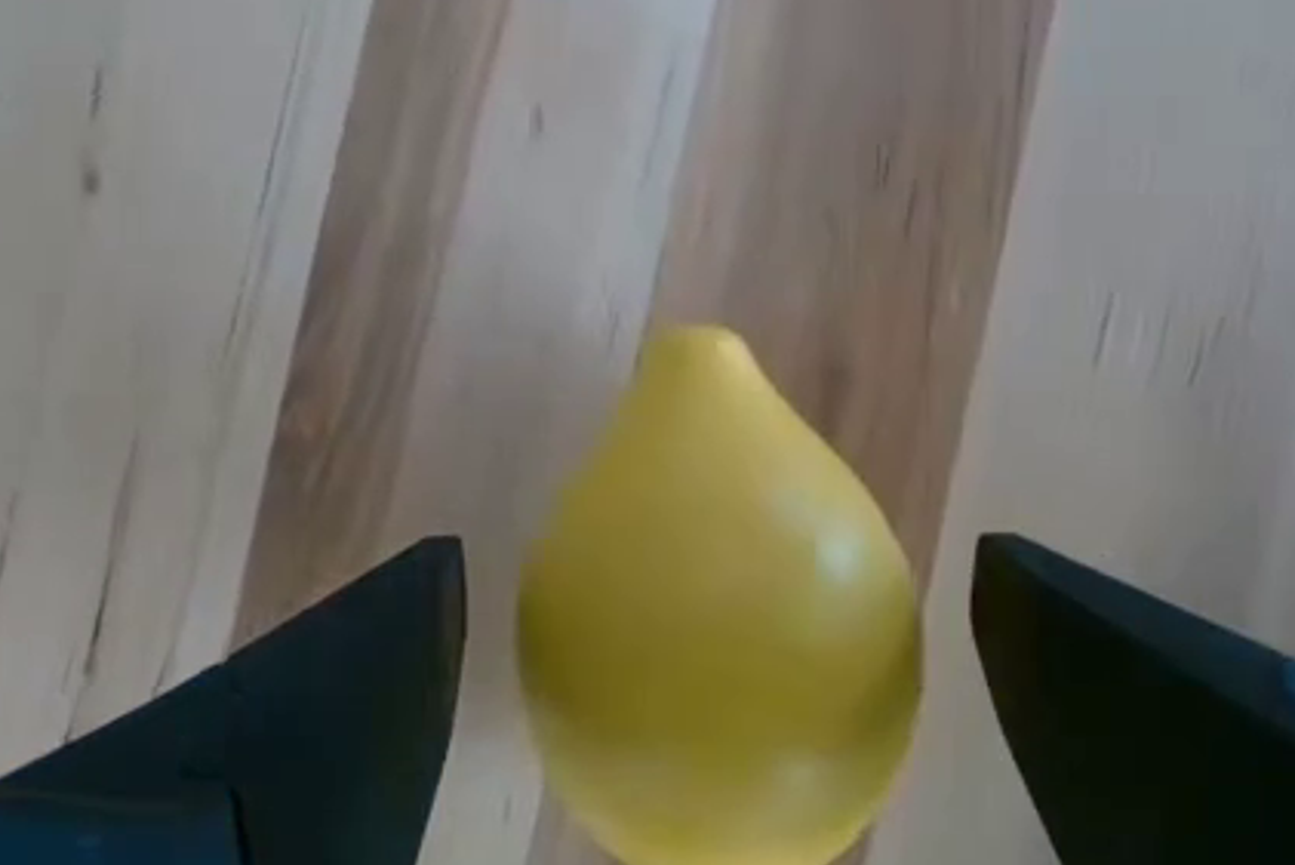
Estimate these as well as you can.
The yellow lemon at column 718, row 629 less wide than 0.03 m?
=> No
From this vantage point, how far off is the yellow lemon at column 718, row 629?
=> Approximately 0.090 m
